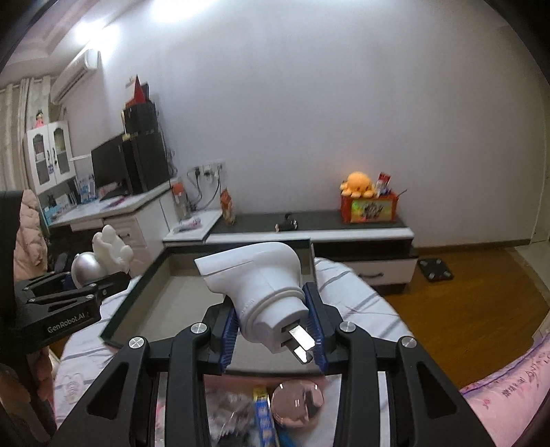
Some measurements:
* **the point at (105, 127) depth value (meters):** 1.259
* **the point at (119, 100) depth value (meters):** 1.136
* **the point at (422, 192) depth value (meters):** 1.204
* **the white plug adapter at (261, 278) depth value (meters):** 0.097
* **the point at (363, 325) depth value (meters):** 0.245
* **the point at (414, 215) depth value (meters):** 1.292
